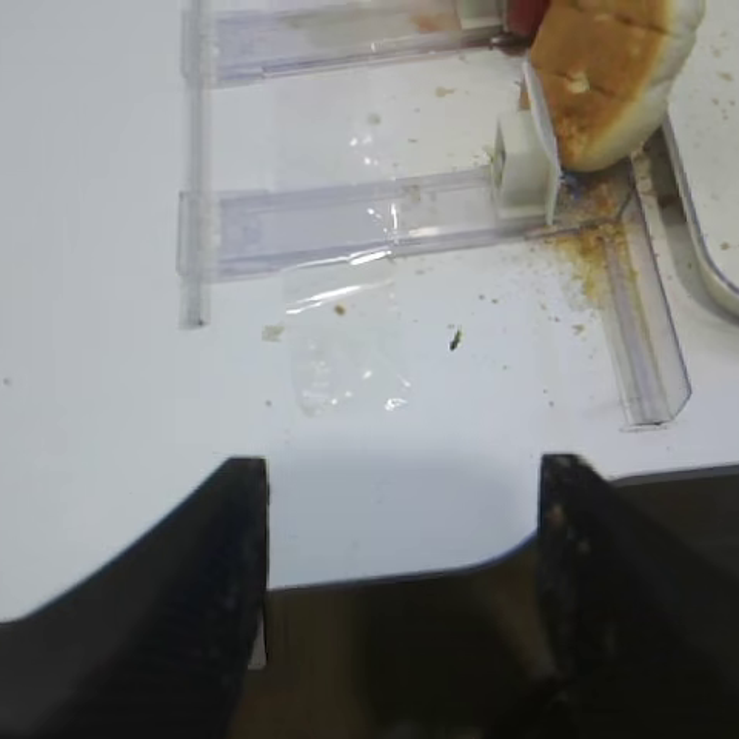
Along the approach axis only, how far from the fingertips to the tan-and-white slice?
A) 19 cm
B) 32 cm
A
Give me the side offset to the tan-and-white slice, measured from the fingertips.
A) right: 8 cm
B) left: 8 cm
A
